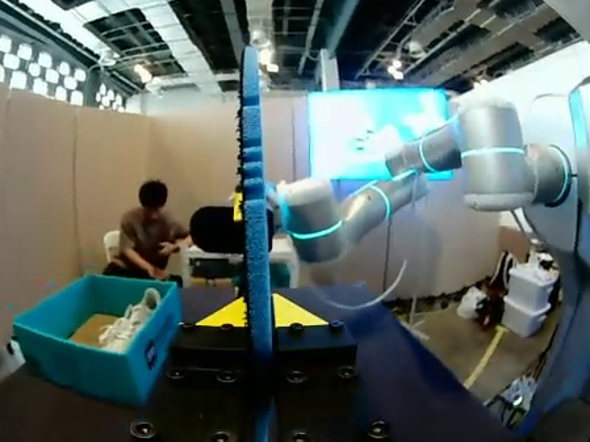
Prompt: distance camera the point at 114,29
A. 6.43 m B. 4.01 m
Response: B

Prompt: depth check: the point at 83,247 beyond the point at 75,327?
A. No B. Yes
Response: B

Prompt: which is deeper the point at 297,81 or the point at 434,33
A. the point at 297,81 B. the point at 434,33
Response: A

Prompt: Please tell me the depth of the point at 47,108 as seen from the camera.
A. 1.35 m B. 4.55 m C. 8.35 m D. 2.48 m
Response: A

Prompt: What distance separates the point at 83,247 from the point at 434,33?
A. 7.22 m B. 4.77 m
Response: A

